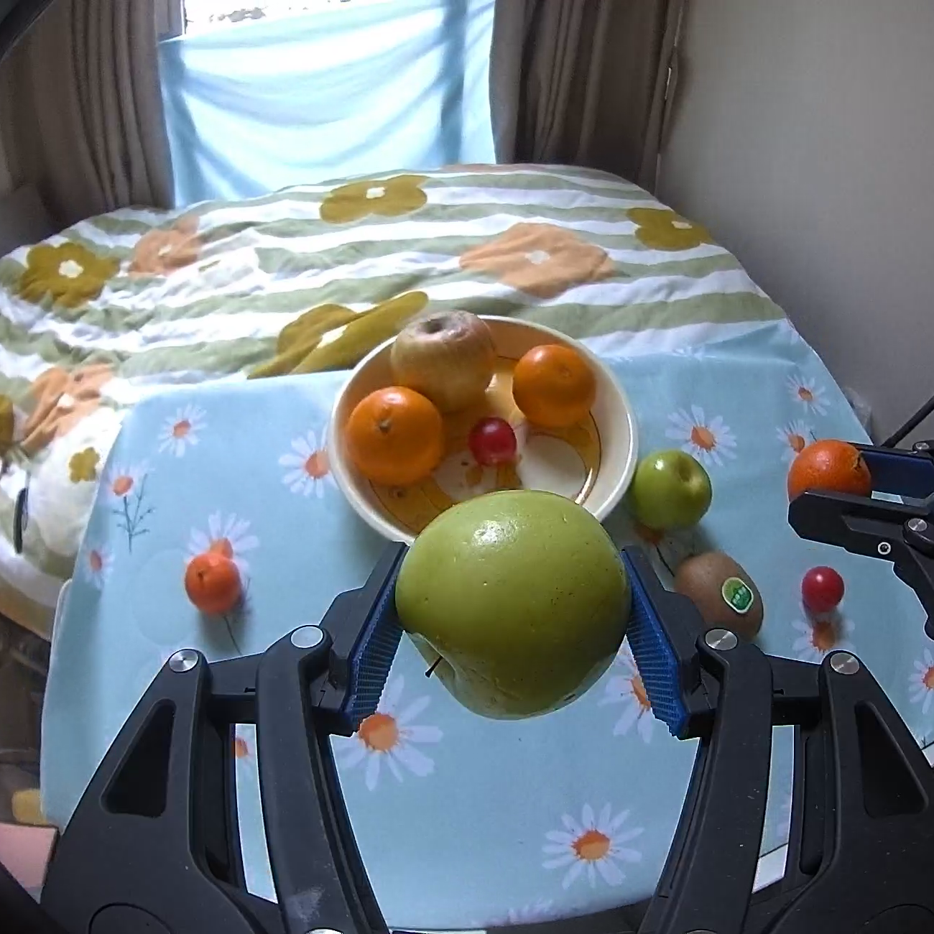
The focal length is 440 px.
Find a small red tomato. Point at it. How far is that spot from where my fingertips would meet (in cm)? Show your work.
Where the fingertips would meet: at (515, 554), depth ~ 13.1 cm
Small red tomato: at (492, 442), depth ~ 27.5 cm
Forward = object depth - fingertip depth = 27.5 - 13.1 = 14.4 cm
Right of the fingertips ~ -1.5 cm
Down from the fingertips ~ -3.3 cm
Straight-line distance = sqrt(forward**2 + right**2 + down**2) = sqrt(14.4**2 + (-1.5)**2 + (-3.3)**2) = 14.8 cm
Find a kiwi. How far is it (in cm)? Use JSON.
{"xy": [728, 601], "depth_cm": 21.1}
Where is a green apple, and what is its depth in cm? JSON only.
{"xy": [512, 591], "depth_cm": 7.7}
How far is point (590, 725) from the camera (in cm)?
20.0
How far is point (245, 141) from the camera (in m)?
0.991
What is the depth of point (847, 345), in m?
0.732
